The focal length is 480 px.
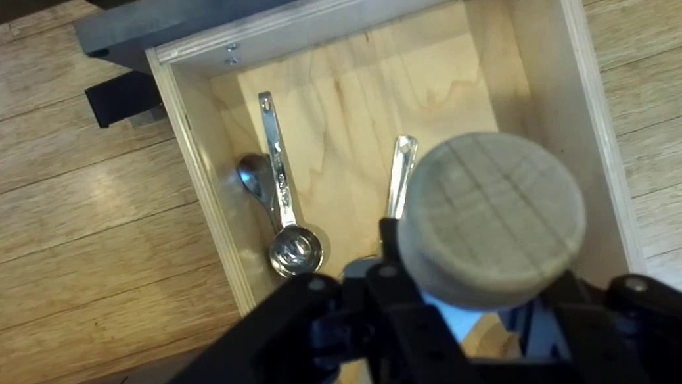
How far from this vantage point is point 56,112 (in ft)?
3.193

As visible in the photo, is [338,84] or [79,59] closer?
[338,84]

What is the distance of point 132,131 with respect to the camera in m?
0.979

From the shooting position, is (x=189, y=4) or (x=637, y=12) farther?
(x=637, y=12)

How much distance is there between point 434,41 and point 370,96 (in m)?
0.068

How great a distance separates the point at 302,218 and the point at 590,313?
0.316 metres

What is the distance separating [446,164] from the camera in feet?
0.389

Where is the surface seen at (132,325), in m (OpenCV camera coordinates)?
(-0.442, 0.283, 1.031)

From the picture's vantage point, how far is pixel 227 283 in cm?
102.6

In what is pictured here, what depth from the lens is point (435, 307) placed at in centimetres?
10.2

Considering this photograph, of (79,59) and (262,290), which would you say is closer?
(262,290)

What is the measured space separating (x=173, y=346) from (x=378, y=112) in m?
0.853

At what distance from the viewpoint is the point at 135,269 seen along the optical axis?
1.016 meters

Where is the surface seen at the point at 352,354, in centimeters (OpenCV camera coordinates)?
(0.3, 4.1, 12.2)

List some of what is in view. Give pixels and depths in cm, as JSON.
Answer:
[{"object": "measuring spoon", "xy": [295, 249], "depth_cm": 38.9}]

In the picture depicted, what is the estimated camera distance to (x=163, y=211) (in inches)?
39.44

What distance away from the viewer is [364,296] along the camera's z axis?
12.3cm

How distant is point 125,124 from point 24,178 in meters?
0.235
